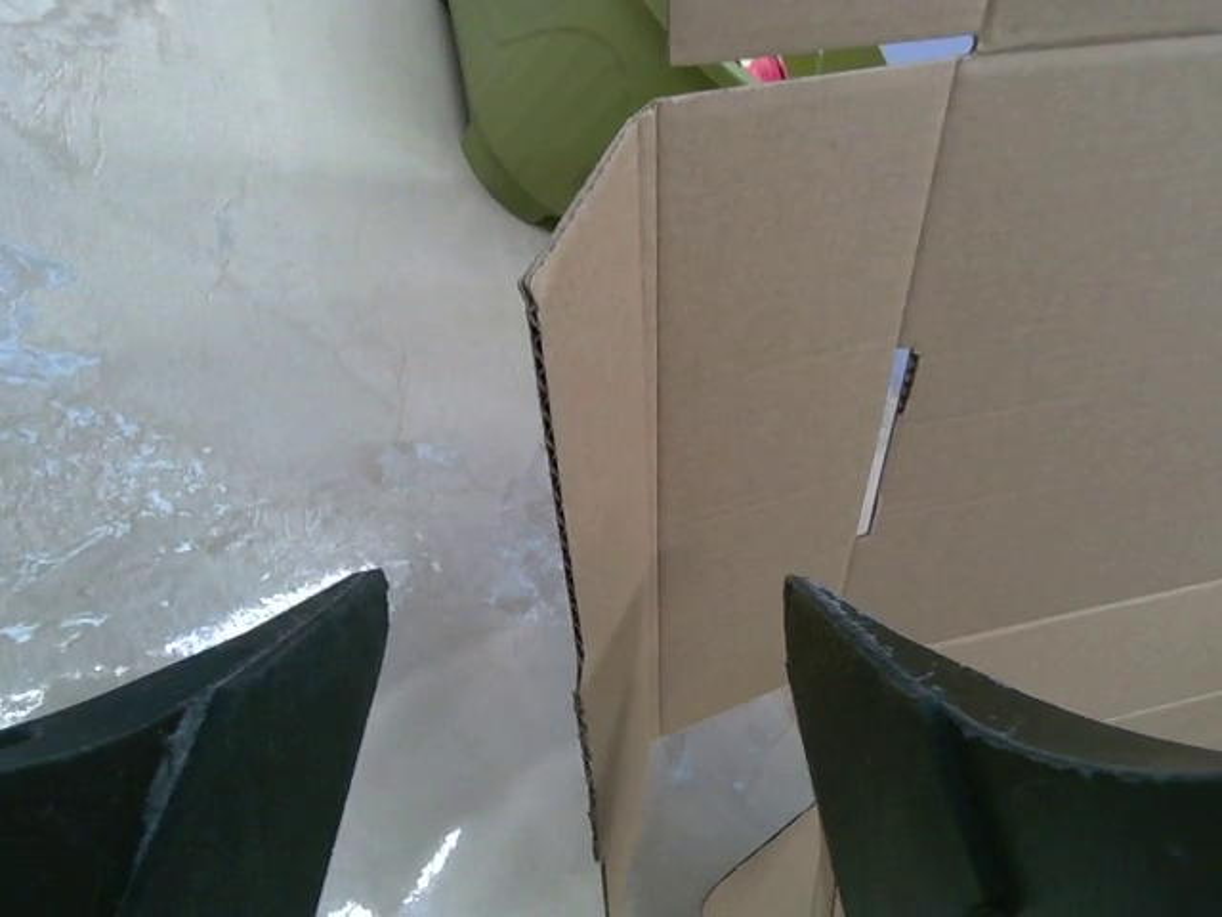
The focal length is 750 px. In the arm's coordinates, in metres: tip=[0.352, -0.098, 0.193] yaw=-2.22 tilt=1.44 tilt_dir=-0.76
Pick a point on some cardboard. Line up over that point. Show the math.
Cardboard: at (999, 211)
Where the gripper would land: (265, 738)
Gap right in the picture: about 0.052 m
Gap up in the picture: about 0.079 m
Picture right, in the arm's axes = (cos(yaw), sin(yaw)) = (cos(-2.22), sin(-2.22)) = (-0.605, -0.797)
Picture up, in the arm's axes = (-sin(yaw), cos(yaw)) = (0.797, -0.605)
Move = gap right * picture right + gap up * picture up = 0.052 * (-0.605, -0.797) + 0.079 * (0.797, -0.605) = (0.032, -0.089) m
Goal = tip + move = (0.352, -0.098) + (0.032, -0.089) = (0.384, -0.187) m
Length of the move = sqrt(0.032^2 + (-0.089)^2) = 0.095 m
Lined up already (within 0.02 m)? 0.095 >= 0.02, so no
